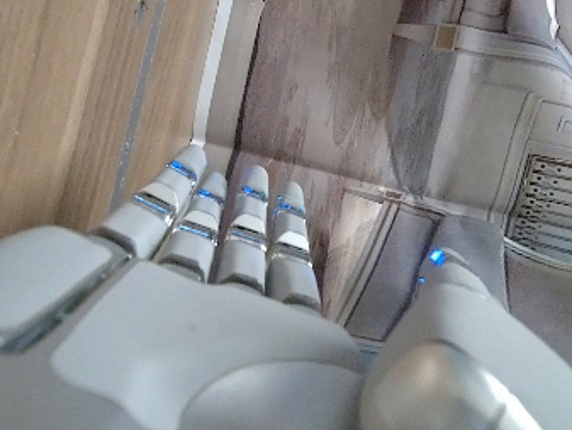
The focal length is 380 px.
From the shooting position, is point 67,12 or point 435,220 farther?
point 435,220

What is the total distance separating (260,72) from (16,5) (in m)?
0.350

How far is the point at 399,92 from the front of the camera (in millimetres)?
452

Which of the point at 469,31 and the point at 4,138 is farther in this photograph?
the point at 469,31

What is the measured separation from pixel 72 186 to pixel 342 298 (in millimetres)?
327

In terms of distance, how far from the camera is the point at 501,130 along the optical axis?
0.435 meters

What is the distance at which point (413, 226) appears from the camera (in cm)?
46.0

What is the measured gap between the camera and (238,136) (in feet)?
1.532

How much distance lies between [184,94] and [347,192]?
8.52 inches

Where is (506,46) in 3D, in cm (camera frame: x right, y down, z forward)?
(25.5, -18.0, 41.8)

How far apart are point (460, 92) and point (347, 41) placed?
148mm

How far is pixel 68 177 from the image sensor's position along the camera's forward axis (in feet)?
0.646

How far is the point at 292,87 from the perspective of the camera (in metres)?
0.464

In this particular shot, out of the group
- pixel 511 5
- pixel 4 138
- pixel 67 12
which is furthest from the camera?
pixel 511 5

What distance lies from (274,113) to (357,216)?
0.158 meters

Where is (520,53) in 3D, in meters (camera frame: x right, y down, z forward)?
(0.270, -0.172, 0.416)

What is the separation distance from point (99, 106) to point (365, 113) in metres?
0.329

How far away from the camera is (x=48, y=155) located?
174 mm

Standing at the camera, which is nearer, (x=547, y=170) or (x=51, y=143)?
(x=51, y=143)

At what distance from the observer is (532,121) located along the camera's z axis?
426 mm

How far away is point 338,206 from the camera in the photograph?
45.9 cm

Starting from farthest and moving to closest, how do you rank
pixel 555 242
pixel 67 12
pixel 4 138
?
pixel 555 242
pixel 67 12
pixel 4 138

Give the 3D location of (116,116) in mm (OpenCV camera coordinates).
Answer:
(-107, -58, 238)
